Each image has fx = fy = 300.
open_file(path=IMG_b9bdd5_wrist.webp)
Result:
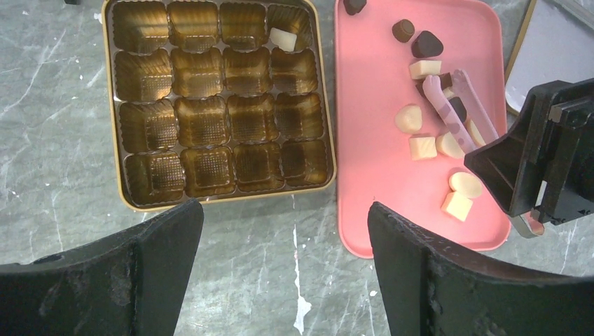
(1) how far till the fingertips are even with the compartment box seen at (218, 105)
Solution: 14.9 centimetres
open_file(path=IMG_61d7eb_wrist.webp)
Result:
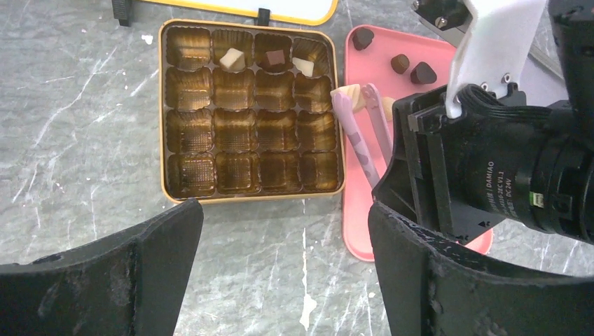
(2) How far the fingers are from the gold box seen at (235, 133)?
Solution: 21.1 centimetres
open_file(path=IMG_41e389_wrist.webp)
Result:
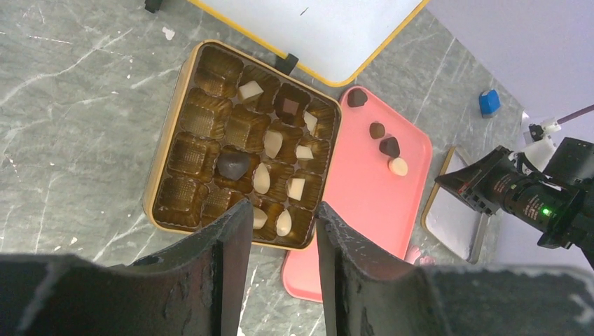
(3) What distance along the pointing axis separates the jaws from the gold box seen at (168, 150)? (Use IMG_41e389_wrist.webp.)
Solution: 9.8 centimetres
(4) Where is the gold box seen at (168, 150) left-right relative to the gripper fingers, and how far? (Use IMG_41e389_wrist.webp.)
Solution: left 10.7 centimetres
